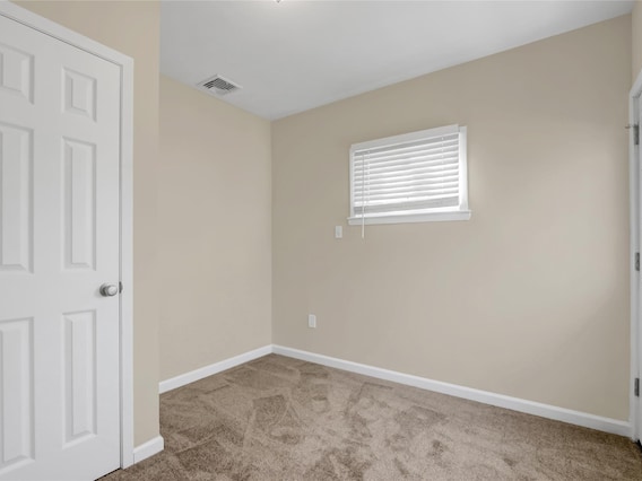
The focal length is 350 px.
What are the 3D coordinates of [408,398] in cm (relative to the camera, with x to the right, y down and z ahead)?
(67, 121, 271)

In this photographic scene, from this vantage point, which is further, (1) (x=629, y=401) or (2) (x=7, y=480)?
(1) (x=629, y=401)

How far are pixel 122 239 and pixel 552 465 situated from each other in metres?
2.57

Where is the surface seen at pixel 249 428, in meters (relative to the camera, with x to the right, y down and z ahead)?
(-0.46, 1.21, 2.23)

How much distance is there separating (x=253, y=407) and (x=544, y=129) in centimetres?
281

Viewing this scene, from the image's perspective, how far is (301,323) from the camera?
3639 millimetres

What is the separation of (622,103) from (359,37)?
1.68 m

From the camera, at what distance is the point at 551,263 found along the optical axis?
243 centimetres

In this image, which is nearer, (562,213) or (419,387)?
(562,213)

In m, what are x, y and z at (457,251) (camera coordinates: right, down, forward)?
(1.06, 0.08, 2.78)

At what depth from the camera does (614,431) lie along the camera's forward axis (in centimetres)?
223

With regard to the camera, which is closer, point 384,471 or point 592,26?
point 384,471

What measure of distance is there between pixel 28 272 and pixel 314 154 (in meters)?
2.60

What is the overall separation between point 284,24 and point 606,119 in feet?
6.94

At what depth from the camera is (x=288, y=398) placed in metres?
2.68

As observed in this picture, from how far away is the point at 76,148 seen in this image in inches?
64.5

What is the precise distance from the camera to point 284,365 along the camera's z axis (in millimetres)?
3421

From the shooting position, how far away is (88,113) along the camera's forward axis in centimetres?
168

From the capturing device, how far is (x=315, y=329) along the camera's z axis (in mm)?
3532

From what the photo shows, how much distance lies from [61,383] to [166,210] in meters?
1.56

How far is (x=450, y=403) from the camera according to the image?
263cm

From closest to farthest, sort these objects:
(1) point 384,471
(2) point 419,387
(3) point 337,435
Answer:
(1) point 384,471
(3) point 337,435
(2) point 419,387

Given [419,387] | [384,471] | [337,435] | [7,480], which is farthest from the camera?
[419,387]
